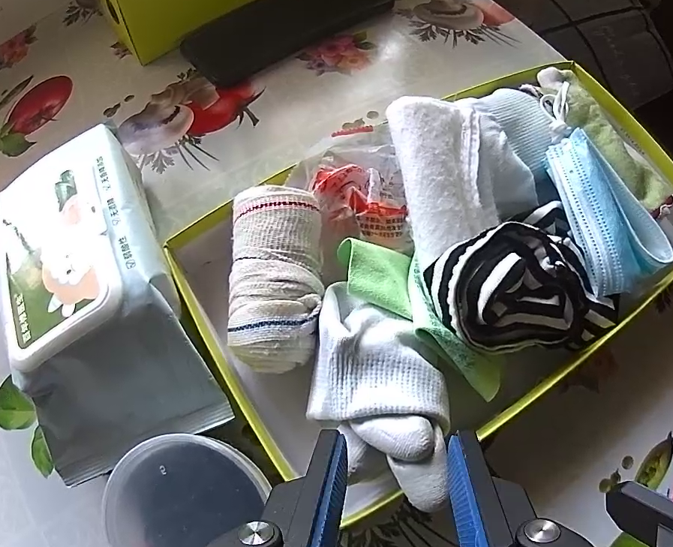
Q: Which one's nearer, the folded white towel seen at x=434, y=169 or the pale grey sock seen at x=378, y=383?
A: pale grey sock
Q: What distance is there between the dark phone seen at x=286, y=22 and the folded white towel seen at x=434, y=169? (Unit: cm) Roughly is fine.
A: 21
Q: Estimate depth: the dark phone seen at x=286, y=22. (Unit: cm) Roughly is fine.
A: 32
Q: In terms of depth, which comes first from the camera: the spot at pixel x=202, y=127 or the rolled beige sock seen at x=273, y=275?
A: rolled beige sock seen at x=273, y=275
Q: Measure how far the rolled beige sock seen at x=273, y=275 and the spot at pixel x=202, y=127 are from each other. (Unit: cm) Roughly is fine.
A: 15
